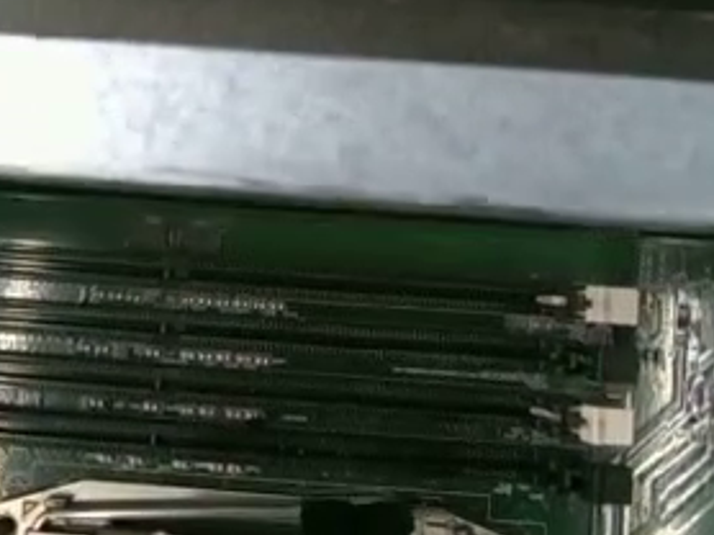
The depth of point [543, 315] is 195mm.
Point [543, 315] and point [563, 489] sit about 31mm from each other.
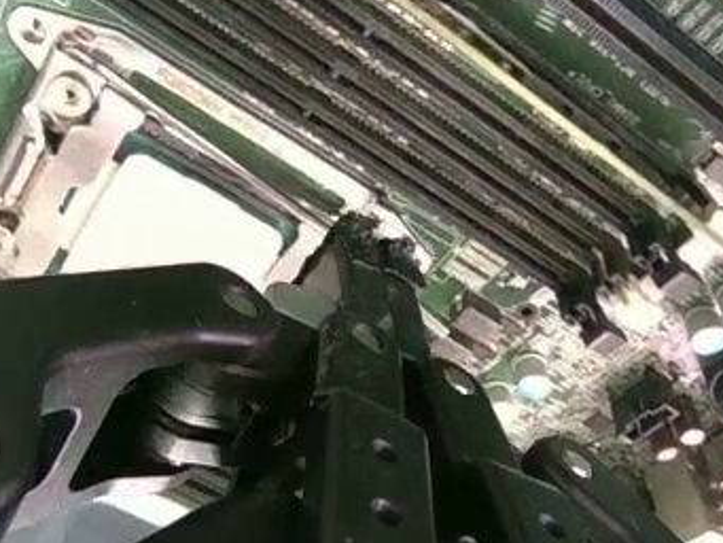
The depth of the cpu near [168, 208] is 180mm.
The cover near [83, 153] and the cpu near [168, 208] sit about 21mm from each other.
